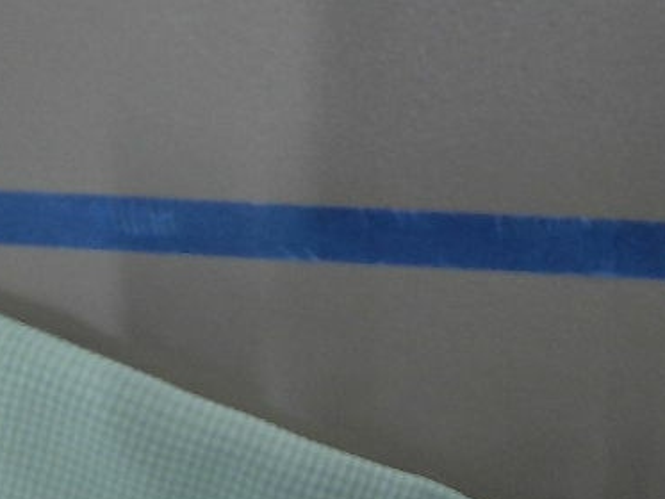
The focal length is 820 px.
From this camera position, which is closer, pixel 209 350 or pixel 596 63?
pixel 596 63

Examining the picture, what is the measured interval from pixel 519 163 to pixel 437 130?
0.015m

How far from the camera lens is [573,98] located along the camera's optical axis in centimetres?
13.6

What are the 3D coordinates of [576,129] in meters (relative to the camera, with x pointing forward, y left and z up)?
(0.136, -0.041, 0.020)

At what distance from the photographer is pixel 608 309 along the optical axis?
5.54 inches

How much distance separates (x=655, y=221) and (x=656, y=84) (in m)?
0.023

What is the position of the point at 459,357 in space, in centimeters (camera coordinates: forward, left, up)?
(14.7, -2.3, -1.9)

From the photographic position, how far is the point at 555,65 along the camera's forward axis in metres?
0.135

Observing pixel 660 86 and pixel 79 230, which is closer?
pixel 660 86

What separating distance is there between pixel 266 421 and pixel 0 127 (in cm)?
7.2

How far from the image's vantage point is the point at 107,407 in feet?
0.497

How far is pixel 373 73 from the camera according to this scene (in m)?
0.141

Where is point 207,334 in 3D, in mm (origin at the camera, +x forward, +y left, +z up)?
(155, 23, -15)

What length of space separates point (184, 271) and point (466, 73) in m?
0.062

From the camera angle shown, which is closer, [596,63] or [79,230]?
[596,63]

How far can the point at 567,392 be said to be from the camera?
14.5cm

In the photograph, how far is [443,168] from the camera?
142 millimetres

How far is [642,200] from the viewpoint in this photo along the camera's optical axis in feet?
0.448

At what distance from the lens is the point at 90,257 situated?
0.156 m

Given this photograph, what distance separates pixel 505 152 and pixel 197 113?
5.5 centimetres

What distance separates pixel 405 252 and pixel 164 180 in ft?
0.148
